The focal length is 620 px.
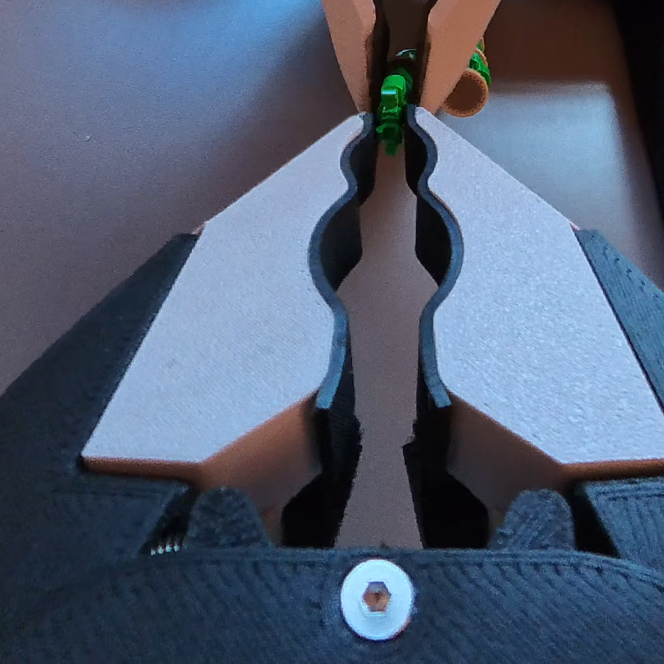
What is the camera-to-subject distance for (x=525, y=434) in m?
0.070

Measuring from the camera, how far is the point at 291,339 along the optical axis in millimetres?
82

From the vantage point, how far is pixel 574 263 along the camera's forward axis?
87 millimetres

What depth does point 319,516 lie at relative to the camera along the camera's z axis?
0.162 m

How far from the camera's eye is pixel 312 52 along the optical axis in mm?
211

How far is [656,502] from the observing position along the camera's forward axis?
2.51 inches

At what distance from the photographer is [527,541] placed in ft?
0.204

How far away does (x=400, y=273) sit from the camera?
19.0 cm

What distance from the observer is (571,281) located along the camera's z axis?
0.277 feet
